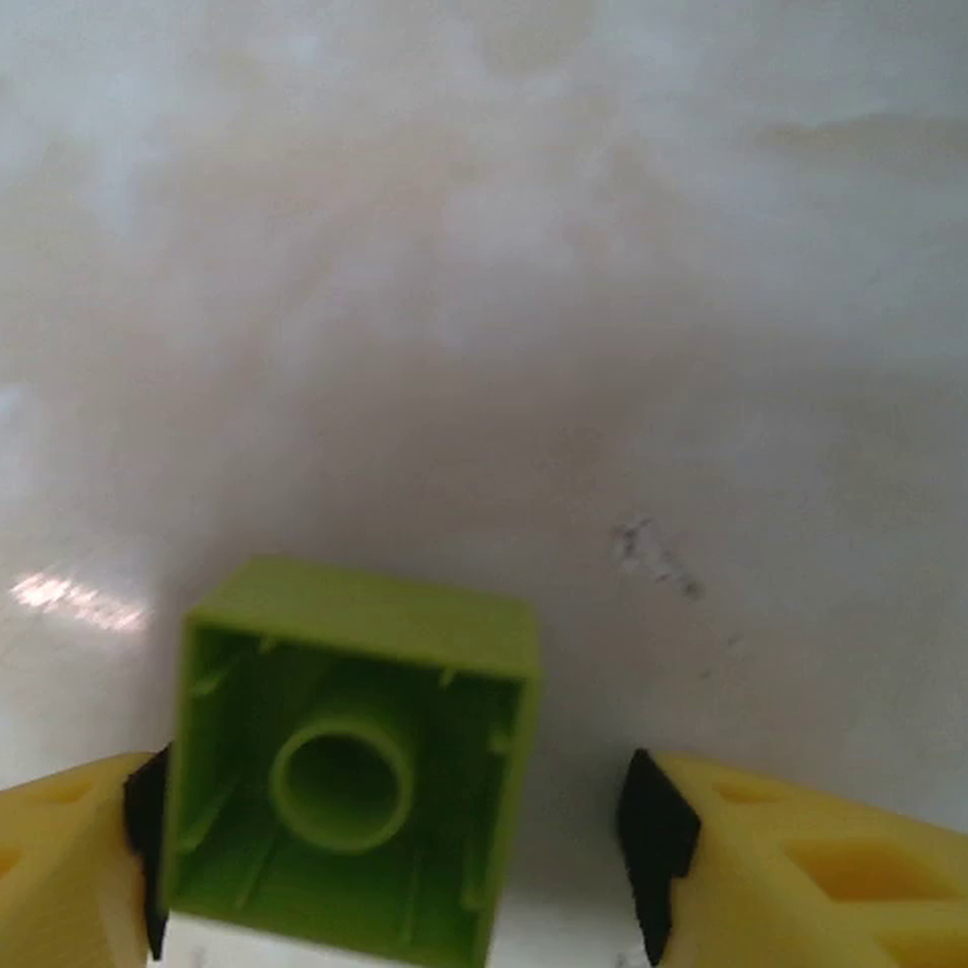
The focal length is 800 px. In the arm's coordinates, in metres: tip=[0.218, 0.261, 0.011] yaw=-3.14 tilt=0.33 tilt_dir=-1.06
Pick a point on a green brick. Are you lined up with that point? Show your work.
Green brick: at (359, 706)
Spot straight below the gripper: (402, 792)
Gap right in the image ≈ -0.002 m
Gap up in the image ≈ 0.017 m
Image right, in the arm's axes = (cos(yaw), sin(yaw)) = (cos(-3.14), sin(-3.14)) = (-1.000, -0.002)
Image up, in the arm's axes = (-sin(yaw), cos(yaw)) = (0.002, -1.000)
Move = gap right × image right + gap up × image up = -0.002 × (-1.000, -0.002) + 0.017 × (0.002, -1.000) = (0.002, -0.017) m
Target = tip + move = (0.218, 0.261) + (0.002, -0.017) = (0.220, 0.244) m
Distance to move = √(0.002² + (-0.017)²) = 0.017 m
Lined up (within 0.02 m)? 0.017 < 0.02, so yes
